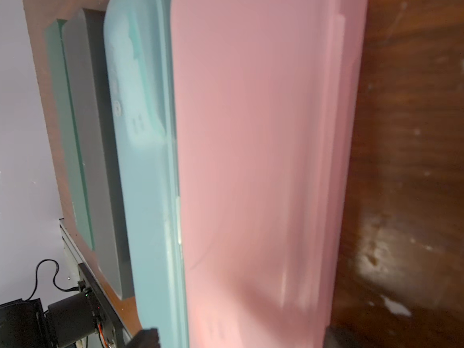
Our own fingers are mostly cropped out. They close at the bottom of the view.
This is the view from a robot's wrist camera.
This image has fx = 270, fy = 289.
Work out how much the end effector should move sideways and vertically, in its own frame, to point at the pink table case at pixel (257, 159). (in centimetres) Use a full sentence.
To line the gripper up with the pink table case at pixel (257, 159) in its own frame, it should move 0.8 cm to the right and 5.8 cm up.
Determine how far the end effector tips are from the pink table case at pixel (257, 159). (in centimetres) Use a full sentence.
The straight-line distance between the gripper tips and the pink table case at pixel (257, 159) is 6.2 cm.
